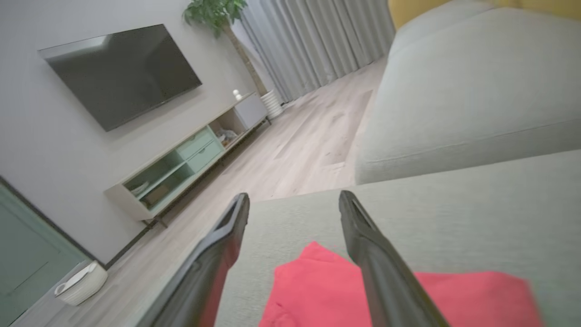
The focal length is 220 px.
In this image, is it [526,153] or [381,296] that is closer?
[381,296]

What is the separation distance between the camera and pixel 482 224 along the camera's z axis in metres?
0.203

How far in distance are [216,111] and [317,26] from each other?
6.080 ft

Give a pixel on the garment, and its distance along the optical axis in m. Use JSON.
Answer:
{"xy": [317, 290], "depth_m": 0.197}

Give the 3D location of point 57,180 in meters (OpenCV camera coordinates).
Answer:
(-1.713, -0.005, 1.573)

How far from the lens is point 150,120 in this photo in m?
2.154

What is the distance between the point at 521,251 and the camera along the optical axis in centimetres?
16.7

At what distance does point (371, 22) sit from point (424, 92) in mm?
3029

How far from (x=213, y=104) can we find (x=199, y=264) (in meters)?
3.049

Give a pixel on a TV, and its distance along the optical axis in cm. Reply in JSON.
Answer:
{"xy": [122, 73], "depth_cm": 192.7}

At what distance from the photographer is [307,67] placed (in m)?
3.501

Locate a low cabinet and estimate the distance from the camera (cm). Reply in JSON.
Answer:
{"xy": [181, 164], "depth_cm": 203.3}

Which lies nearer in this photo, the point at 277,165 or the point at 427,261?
the point at 427,261

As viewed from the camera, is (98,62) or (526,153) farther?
(98,62)

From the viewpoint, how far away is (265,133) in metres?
2.838

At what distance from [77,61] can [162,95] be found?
668 mm

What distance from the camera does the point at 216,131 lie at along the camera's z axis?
8.885 feet

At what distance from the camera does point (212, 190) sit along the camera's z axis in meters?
2.041

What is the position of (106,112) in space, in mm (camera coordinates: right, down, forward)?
(-1516, -571, 1795)

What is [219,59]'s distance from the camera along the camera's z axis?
2975 mm
